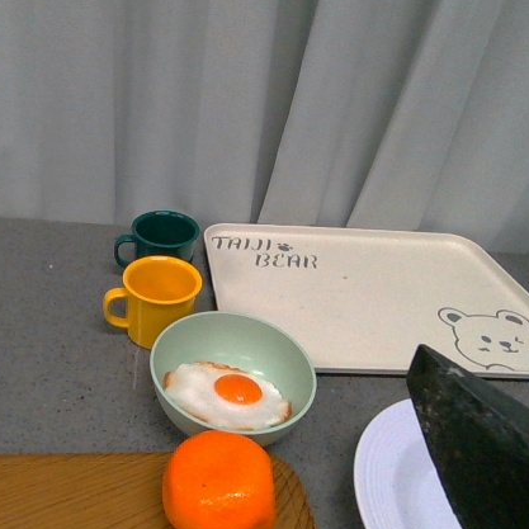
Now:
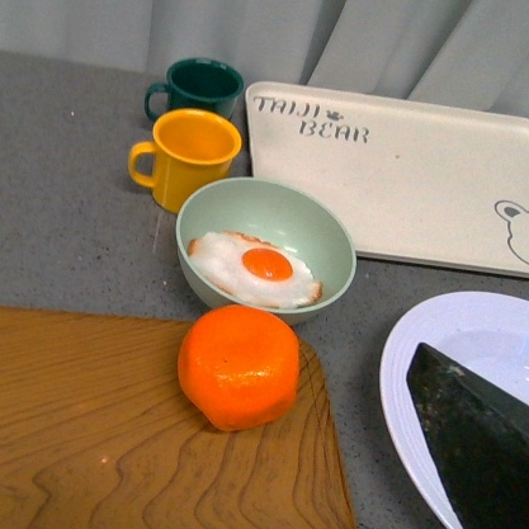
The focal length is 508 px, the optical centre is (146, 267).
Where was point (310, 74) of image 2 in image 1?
[258, 213]
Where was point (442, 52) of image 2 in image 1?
[365, 187]
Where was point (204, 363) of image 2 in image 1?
[186, 490]
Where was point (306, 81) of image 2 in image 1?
[256, 220]
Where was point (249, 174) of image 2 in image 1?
[213, 306]
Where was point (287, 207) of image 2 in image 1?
[249, 334]
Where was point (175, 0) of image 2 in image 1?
[134, 164]
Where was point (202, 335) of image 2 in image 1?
[181, 463]
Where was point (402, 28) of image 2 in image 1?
[328, 171]
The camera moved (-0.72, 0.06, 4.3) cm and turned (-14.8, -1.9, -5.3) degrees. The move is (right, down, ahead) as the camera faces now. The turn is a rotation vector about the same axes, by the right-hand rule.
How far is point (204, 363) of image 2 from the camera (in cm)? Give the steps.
Same point in image 1: (186, 490)
Lens distortion: small
With the camera's turn undone = (186, 490) rotated by (14.8, 1.9, 5.3) degrees = (186, 350)
Disparity in x = 186 − 204 = -18 px
Pixels from centre = 186 − 146 = 40 px
Depth = (focal length × move right − pixels from centre × move ahead) ÷ disparity = (508 × (-0.72) − 40 × 4.3) ÷ (-18) = (-365.76 − 172) ÷ (-18) = -537.76 ÷ (-18) = 29.9 cm
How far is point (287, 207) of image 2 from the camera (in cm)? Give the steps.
Same point in image 1: (249, 334)
Lens distortion: small
With the camera's turn undone = (249, 334) rotated by (14.8, 1.9, 5.3) degrees = (266, 212)
Disparity in x = 266 − 287 = -21 px
Pixels from centre = 266 − 146 = 120 px
Depth = (focal length × move right − pixels from centre × move ahead) ÷ disparity = (508 × (-0.72) − 120 × 4.3) ÷ (-21) = (-365.76 − 516) ÷ (-21) = -881.76 ÷ (-21) = 42.0 cm
